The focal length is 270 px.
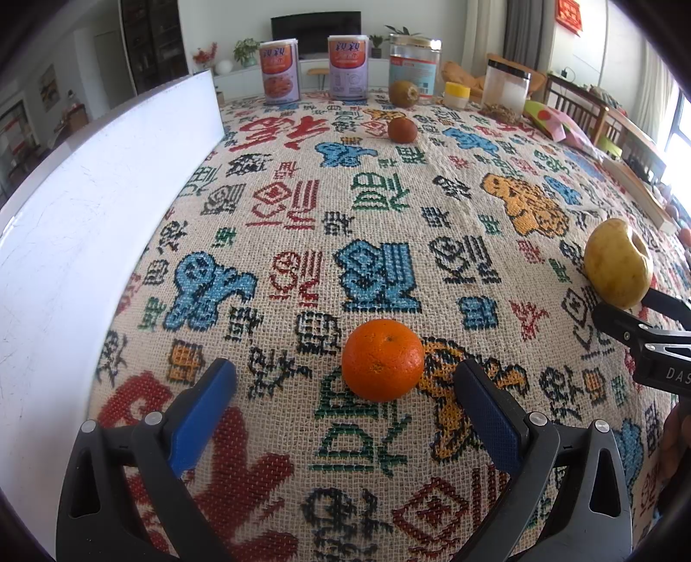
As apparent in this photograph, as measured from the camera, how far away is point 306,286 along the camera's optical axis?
14.1cm

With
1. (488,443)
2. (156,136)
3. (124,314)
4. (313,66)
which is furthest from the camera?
(313,66)

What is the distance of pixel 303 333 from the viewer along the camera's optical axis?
0.409 feet

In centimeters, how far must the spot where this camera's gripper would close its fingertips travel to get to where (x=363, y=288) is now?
3.7

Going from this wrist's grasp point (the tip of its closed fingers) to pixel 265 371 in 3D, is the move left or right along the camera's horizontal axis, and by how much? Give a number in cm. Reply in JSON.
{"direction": "left", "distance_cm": 3.4}

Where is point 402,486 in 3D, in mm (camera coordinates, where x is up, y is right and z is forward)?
(-79, 24, 82)

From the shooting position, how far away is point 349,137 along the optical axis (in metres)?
0.258

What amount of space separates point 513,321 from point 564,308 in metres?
0.049

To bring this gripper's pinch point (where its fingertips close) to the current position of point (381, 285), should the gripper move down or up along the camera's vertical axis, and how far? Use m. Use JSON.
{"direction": "up", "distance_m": 0.035}

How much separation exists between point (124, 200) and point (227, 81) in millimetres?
2895

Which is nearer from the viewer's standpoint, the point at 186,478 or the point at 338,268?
the point at 186,478

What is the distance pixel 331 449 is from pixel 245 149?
28.6 cm

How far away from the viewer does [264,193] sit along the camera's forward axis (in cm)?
19.4

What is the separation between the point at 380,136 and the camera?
262mm

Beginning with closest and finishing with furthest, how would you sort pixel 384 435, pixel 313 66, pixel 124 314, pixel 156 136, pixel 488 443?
pixel 488 443 < pixel 384 435 < pixel 124 314 < pixel 156 136 < pixel 313 66

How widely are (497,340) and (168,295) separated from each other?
0.616 ft

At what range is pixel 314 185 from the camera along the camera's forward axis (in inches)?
7.87

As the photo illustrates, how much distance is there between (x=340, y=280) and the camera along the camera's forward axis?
14.3cm

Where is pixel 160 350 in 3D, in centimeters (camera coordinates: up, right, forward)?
(-3.5, -9.8, 11.7)

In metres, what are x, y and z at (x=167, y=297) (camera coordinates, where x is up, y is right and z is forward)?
(-0.006, -0.106, 0.137)

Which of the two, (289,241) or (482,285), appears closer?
(482,285)

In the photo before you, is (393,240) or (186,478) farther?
(393,240)

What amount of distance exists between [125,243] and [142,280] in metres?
0.031

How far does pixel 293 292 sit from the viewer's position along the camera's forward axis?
13.9 centimetres

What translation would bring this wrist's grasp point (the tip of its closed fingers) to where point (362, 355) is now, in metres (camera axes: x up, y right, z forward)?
(0.010, 0.007, -0.037)

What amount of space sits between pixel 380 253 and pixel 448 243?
0.046 meters

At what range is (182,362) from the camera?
0.374 ft
